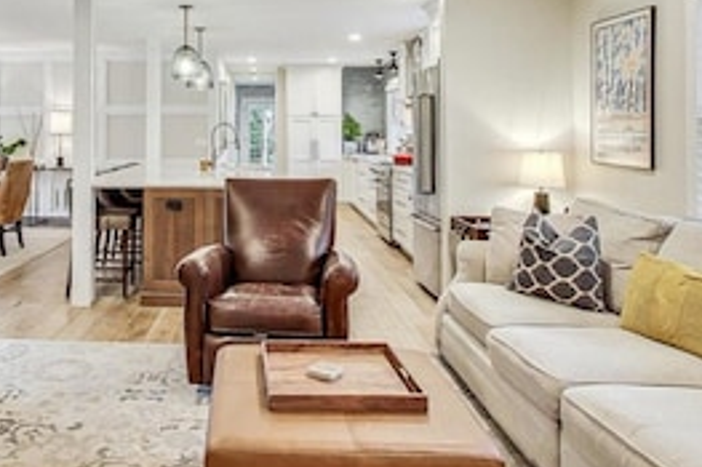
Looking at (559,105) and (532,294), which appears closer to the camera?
(532,294)

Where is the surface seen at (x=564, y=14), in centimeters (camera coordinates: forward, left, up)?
(531, -145, 156)

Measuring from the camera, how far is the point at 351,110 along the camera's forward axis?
12007mm

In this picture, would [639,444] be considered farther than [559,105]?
No

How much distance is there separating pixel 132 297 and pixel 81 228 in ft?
2.43

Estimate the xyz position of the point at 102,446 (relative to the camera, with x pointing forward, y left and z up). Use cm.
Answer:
(281, 104, -88)

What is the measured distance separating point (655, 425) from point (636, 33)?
303cm

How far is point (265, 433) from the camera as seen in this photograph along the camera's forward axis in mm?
1981

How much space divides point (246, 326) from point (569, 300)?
152 centimetres

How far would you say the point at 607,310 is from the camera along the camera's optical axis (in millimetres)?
3526

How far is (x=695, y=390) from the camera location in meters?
2.46

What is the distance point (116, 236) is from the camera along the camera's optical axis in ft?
23.3

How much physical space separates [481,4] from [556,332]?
2993 millimetres

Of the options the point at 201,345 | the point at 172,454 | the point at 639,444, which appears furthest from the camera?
the point at 201,345

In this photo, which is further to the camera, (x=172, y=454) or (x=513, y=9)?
(x=513, y=9)

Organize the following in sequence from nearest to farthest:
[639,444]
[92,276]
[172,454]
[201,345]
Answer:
[639,444] < [172,454] < [201,345] < [92,276]

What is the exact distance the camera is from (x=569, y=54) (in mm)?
5307

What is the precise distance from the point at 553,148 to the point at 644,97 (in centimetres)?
100

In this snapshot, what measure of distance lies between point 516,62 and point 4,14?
481cm

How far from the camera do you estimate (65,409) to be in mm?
3151

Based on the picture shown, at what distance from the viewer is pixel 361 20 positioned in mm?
7074

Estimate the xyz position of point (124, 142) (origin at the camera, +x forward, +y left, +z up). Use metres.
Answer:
(9.59, 3.26, 1.29)

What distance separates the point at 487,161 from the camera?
535cm
